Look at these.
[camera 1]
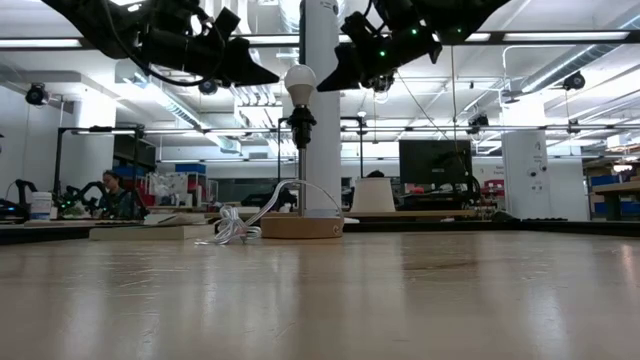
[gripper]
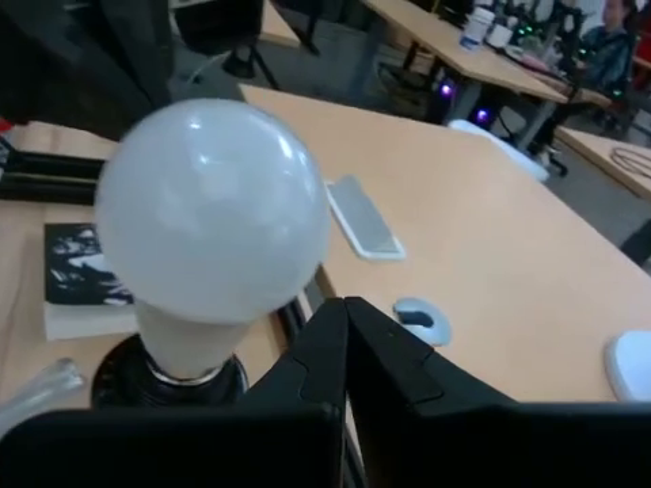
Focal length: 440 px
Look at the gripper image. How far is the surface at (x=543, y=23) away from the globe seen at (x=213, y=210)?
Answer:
Just about 3904 mm.
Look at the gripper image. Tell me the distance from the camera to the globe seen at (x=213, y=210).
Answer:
Estimated at 89 mm.
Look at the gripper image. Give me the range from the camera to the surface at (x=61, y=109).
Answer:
164 mm from the camera.
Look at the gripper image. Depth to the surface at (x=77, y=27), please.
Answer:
Somewhere near 144 mm.
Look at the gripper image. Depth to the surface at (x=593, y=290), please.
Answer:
It's 762 mm away.
